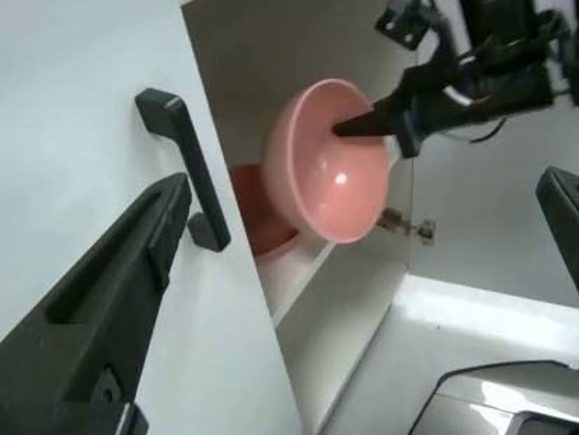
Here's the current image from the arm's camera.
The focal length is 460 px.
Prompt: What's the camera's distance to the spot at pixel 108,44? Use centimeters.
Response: 20.7 centimeters

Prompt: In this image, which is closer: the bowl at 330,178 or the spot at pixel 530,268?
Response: The bowl at 330,178

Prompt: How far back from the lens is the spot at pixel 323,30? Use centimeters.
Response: 59.9 centimeters

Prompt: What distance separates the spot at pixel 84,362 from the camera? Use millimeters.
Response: 74 millimeters

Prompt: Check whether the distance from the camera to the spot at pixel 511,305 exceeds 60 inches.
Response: No

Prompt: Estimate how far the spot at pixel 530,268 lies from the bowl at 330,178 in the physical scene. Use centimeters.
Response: 41.6 centimeters

